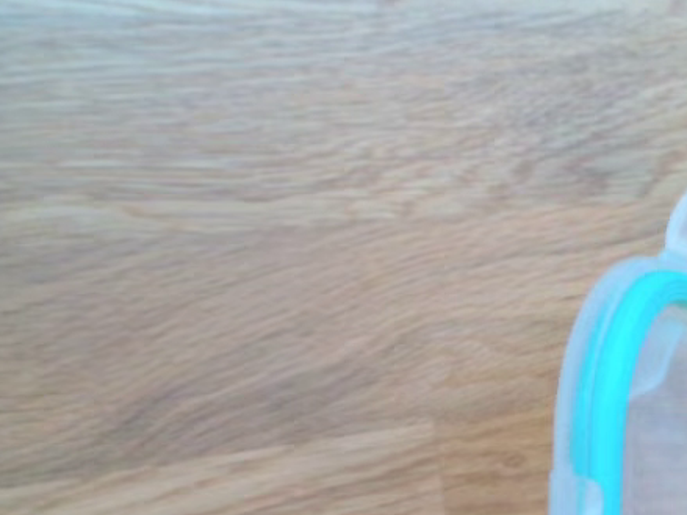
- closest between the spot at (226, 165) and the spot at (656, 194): the spot at (226, 165)
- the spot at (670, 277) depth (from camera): 24.1cm
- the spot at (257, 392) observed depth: 21.4cm
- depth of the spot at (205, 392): 21.1cm
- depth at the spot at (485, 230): 23.5cm
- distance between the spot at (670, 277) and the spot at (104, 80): 14.7cm
